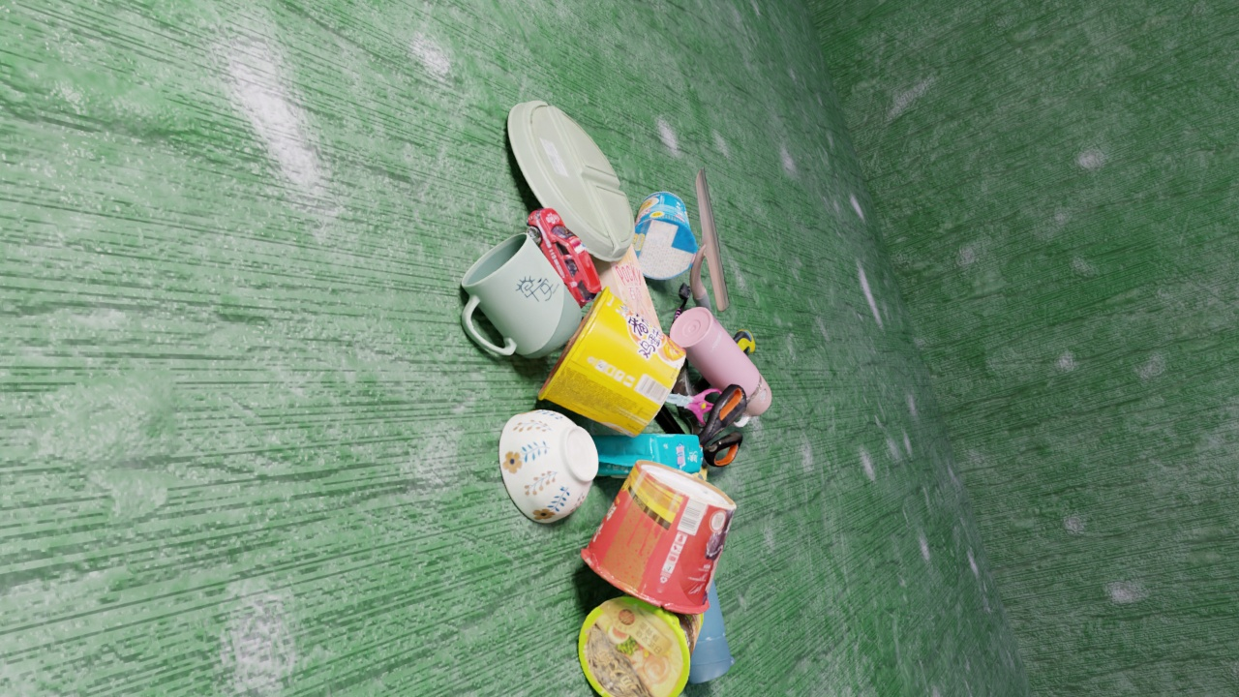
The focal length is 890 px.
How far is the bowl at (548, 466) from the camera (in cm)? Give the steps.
Edge pixels: (548, 410), (548, 523)
Physical span ≈ 11.3 cm
Span in the image = 523 - 410 = 113 px
Depth = focal length · physical span / span in the image = 890 · 11.3 / 113 = 89.0 cm
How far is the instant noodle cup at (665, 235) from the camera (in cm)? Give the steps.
Edge pixels: (665, 191), (665, 280)
Physical span ≈ 12.6 cm
Span in the image = 280 - 191 = 89 px
Depth = focal length · physical span / span in the image = 890 · 12.6 / 89 = 126.0 cm
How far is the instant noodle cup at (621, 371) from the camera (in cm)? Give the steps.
Edge pixels: (609, 289), (541, 400)
Physical span ≈ 13.7 cm
Span in the image = √((609 - 541)² + (400 - 289)²) = 130 px
Depth = focal length · physical span / span in the image = 890 · 13.7 / 130 = 93.8 cm
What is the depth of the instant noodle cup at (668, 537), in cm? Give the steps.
Edge pixels: (580, 551), (708, 605)
Physical span ≈ 13.7 cm
Span in the image = √((708 - 580)² + (605 - 551)²) = 139 px
Depth = focal length · physical span / span in the image = 890 · 13.7 / 139 = 87.7 cm
